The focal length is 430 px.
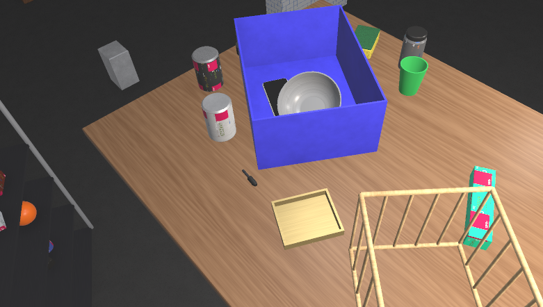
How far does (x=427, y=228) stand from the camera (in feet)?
2.996

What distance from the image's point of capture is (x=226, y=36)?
2.736 metres

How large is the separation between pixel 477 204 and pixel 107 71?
7.436 feet

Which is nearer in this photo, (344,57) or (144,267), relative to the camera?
(344,57)

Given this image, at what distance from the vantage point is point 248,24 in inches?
46.67

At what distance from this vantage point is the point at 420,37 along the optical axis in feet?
3.764

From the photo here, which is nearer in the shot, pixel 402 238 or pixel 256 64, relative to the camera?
pixel 402 238

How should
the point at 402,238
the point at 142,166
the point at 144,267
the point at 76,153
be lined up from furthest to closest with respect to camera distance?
the point at 76,153 → the point at 144,267 → the point at 142,166 → the point at 402,238

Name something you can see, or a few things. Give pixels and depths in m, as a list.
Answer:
- sponge (367,38): 1.299 m
- can (219,117): 1.035 m
- box (473,203): 0.902 m
- cup (409,78): 1.128 m

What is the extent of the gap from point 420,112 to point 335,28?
347mm

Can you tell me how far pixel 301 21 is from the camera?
120.4 centimetres

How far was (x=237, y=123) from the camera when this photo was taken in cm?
114.9

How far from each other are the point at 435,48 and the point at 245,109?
1.802 meters

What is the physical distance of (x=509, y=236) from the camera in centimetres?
66.5

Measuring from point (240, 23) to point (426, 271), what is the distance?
0.790 meters

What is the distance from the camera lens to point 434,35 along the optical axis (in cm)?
263.3

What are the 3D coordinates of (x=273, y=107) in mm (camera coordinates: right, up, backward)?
(6, 126, -1165)

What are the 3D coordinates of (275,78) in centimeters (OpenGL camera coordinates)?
(1.2, 22.2, -125.6)
